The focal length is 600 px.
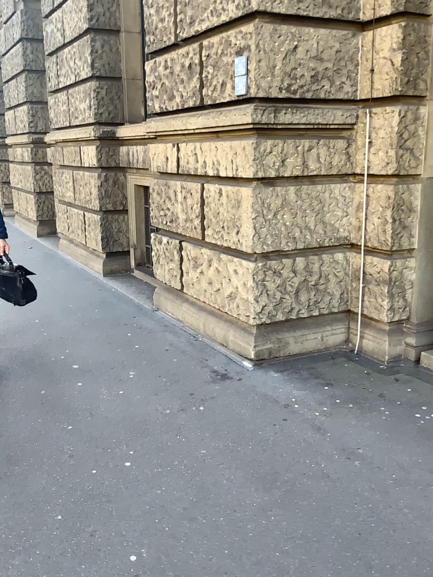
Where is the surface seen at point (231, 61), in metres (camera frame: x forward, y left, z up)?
(4.05, -0.10, 1.55)

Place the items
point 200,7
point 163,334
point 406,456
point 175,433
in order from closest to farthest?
1. point 406,456
2. point 175,433
3. point 200,7
4. point 163,334

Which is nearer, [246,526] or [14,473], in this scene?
[246,526]

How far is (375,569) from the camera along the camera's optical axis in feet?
7.27

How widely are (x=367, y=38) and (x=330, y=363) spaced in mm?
2239

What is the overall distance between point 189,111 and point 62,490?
2965mm

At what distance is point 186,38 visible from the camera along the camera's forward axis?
4.51 meters

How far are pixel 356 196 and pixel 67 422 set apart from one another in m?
2.48

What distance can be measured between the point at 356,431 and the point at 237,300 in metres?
1.45

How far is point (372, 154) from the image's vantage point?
13.5ft

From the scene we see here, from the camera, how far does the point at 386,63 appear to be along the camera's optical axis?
154 inches

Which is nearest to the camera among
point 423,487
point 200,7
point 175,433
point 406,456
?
point 423,487

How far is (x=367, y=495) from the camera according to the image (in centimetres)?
266

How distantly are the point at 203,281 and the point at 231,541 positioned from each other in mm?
2583

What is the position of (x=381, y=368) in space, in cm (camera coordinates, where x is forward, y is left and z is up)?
(417, -114, -55)

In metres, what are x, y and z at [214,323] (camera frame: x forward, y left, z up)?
(4.81, 0.01, -0.28)

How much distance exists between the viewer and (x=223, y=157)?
4276mm

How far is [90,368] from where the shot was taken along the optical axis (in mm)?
4168

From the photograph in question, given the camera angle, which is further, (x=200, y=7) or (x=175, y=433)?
(x=200, y=7)

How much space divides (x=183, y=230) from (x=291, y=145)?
1268mm

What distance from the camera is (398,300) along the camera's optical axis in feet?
13.8

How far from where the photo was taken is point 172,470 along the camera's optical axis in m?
2.87
